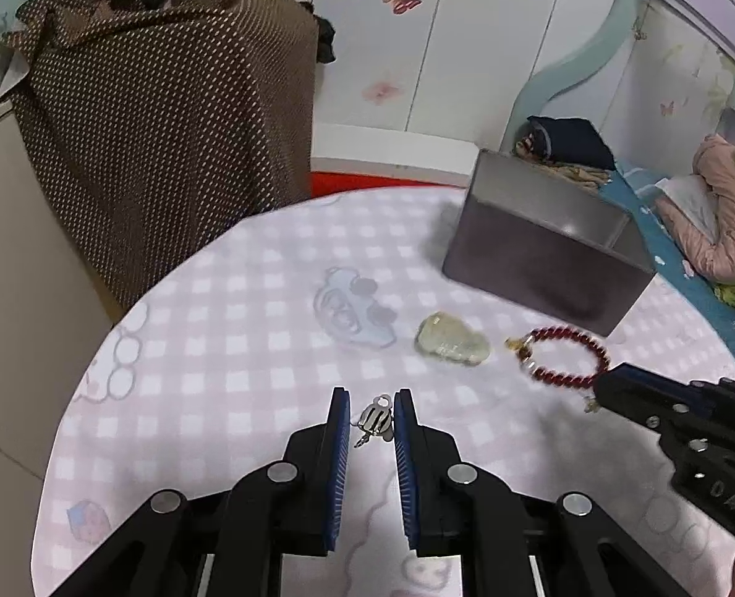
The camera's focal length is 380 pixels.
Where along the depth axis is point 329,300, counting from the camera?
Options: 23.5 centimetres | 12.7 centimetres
23.5 centimetres
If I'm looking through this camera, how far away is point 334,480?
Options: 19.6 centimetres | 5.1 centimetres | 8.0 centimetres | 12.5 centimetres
8.0 centimetres
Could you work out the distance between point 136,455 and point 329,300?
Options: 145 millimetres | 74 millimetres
145 millimetres
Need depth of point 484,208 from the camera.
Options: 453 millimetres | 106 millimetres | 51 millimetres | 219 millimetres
219 millimetres
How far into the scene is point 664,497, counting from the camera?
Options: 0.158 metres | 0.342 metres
0.158 metres
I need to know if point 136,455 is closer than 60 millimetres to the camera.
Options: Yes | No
No
